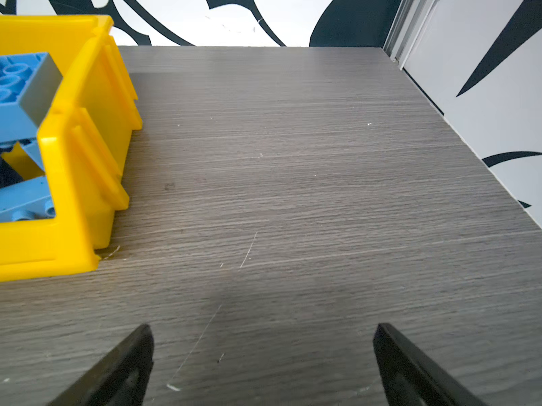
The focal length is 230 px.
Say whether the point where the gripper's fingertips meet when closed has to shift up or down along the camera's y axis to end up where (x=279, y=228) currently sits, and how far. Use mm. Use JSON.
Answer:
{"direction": "up", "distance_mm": 33}

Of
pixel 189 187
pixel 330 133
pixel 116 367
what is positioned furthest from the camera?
pixel 330 133

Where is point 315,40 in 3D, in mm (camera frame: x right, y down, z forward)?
(81, -275, 414)

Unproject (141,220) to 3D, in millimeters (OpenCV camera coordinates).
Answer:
(-97, 12, 170)

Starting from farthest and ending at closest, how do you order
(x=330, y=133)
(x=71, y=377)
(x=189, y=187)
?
(x=330, y=133)
(x=189, y=187)
(x=71, y=377)

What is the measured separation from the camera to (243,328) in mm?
133

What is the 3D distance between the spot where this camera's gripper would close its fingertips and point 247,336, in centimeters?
4.4

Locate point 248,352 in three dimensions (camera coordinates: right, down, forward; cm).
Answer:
(-1.3, 7.8, 12.6)

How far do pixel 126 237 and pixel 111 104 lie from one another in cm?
10.1

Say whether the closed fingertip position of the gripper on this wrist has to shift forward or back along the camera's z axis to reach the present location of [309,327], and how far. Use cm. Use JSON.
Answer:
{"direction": "forward", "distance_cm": 4.1}

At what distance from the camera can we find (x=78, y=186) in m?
0.116

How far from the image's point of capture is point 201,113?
25.8 centimetres

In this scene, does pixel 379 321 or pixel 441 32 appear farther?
pixel 441 32

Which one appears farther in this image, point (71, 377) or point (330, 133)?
point (330, 133)

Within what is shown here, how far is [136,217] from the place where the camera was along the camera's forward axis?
17.1cm

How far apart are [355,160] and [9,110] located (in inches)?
9.62

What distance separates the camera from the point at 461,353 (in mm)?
134

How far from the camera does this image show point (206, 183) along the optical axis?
0.648 ft

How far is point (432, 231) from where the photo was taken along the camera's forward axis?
0.184 meters

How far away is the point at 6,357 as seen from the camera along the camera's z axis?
118mm

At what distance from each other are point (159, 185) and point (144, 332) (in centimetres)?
12.8

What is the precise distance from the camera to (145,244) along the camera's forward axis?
0.160 m

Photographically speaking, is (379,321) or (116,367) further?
(379,321)

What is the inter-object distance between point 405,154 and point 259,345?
21.9cm

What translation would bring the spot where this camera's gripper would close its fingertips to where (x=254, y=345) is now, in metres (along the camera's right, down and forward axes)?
(-0.010, 0.024, 0.034)

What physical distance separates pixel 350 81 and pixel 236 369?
34.6 cm
